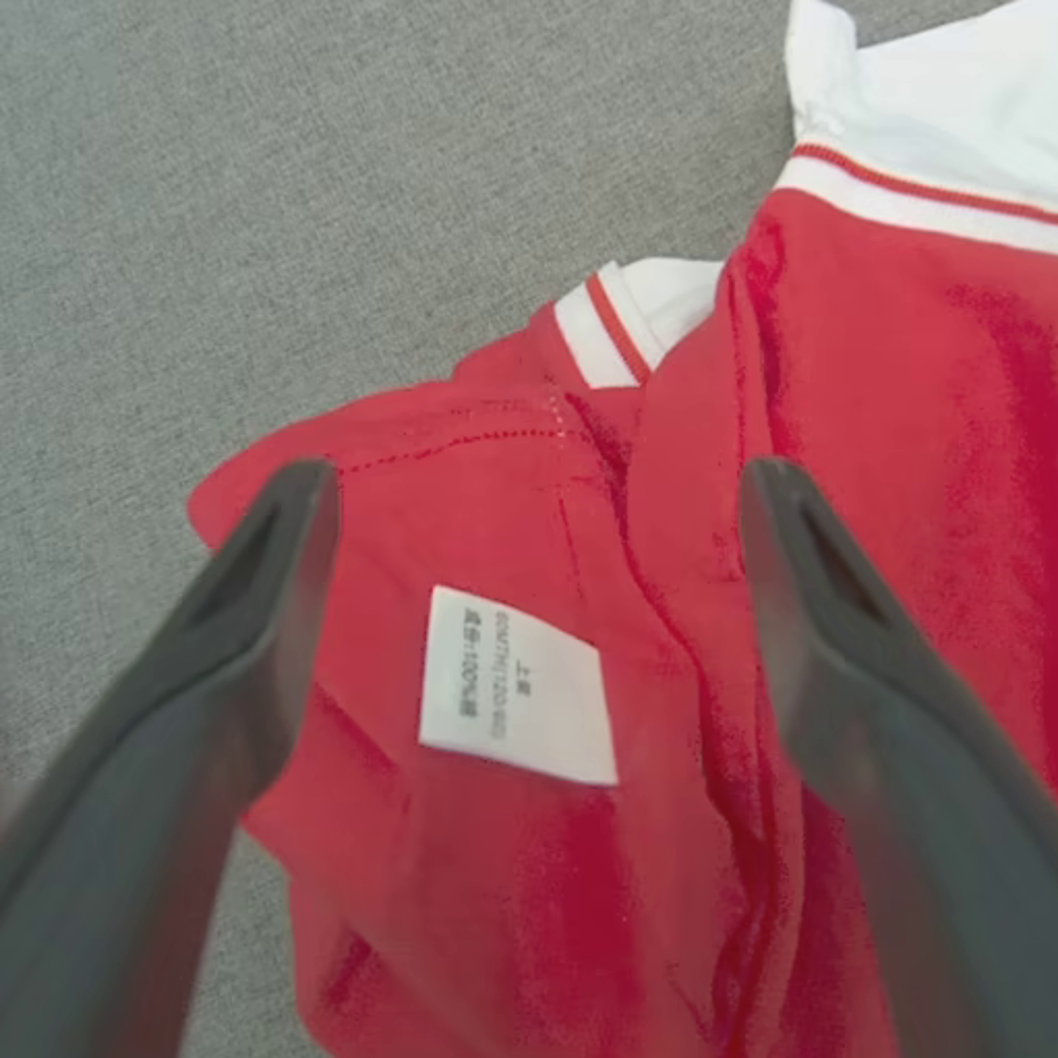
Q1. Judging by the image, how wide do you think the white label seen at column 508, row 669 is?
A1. 0.030 meters

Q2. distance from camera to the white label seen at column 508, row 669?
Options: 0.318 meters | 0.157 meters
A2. 0.157 meters

